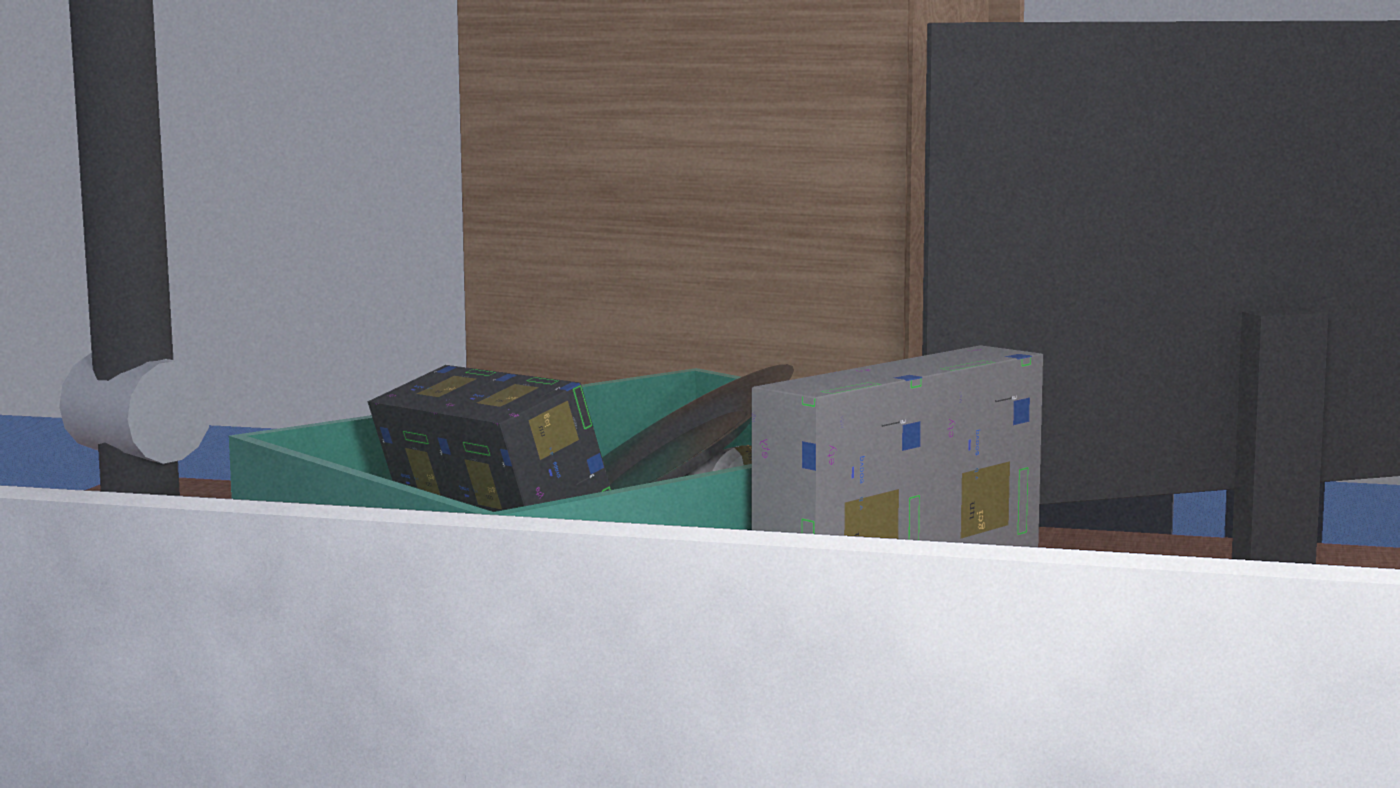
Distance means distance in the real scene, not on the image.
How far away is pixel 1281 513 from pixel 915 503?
1.258ft

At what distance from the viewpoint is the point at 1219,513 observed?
207.26 inches

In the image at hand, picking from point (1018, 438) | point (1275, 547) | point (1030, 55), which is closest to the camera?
point (1018, 438)

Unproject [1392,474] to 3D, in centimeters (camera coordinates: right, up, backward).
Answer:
(52.0, -6.0, -153.8)

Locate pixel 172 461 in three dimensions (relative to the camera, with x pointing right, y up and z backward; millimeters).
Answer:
(-404, -52, -1568)

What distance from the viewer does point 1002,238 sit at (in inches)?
55.50

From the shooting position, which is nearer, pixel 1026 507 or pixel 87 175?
pixel 1026 507

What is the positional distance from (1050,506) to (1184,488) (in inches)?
48.11

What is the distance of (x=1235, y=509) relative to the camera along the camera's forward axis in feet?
4.91

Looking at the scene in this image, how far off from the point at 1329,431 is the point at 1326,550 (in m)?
0.43

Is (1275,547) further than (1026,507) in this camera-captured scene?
Yes

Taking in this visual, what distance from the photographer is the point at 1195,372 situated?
4.832 feet

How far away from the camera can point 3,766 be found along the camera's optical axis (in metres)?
0.87

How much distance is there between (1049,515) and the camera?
270.3cm

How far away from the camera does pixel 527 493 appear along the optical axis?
1.24 m

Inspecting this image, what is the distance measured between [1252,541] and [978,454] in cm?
31.4

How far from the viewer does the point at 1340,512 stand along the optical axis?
526.9 cm
